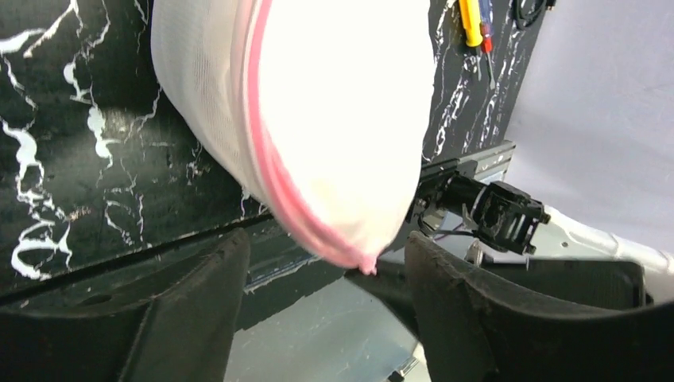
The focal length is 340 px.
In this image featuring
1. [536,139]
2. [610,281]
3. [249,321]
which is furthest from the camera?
[536,139]

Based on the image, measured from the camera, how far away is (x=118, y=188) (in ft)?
0.684

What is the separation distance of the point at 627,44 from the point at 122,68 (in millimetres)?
738

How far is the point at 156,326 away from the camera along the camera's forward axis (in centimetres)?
7.3

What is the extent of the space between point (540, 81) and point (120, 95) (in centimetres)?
72.4

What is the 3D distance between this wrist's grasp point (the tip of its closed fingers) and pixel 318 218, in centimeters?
1.1

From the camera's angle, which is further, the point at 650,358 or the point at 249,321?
the point at 249,321

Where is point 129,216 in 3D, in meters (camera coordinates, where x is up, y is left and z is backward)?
(-0.015, 0.130, -0.221)

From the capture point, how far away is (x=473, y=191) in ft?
1.687

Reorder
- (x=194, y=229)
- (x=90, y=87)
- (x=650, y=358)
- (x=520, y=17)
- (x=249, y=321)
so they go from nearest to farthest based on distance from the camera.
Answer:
1. (x=650, y=358)
2. (x=90, y=87)
3. (x=194, y=229)
4. (x=249, y=321)
5. (x=520, y=17)

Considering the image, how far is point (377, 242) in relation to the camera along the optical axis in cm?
17.3

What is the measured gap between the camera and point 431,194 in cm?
52.9

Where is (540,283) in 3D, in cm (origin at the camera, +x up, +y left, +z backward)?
(-4.2, -9.8, -15.9)

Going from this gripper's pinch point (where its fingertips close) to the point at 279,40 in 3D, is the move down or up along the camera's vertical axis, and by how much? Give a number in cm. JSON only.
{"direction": "up", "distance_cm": 7.1}

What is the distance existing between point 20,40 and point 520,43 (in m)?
0.641

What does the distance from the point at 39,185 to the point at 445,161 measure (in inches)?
19.32

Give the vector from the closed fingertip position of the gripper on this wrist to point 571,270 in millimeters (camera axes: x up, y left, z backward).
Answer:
(-18, -113, -7)

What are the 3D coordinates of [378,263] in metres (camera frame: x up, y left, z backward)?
(-0.036, -0.025, -0.178)

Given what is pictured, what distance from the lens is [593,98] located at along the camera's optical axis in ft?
2.009

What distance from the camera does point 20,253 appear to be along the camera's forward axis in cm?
18.6

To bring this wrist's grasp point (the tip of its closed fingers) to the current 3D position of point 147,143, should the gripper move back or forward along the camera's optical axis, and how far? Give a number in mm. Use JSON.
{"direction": "forward", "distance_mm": 62}

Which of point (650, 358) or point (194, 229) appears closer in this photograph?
point (650, 358)

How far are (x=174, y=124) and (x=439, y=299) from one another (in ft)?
0.628

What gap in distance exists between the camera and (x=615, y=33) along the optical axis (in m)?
0.571

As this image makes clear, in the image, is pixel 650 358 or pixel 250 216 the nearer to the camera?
pixel 650 358

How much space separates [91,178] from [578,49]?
758 mm

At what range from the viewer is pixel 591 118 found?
620 millimetres
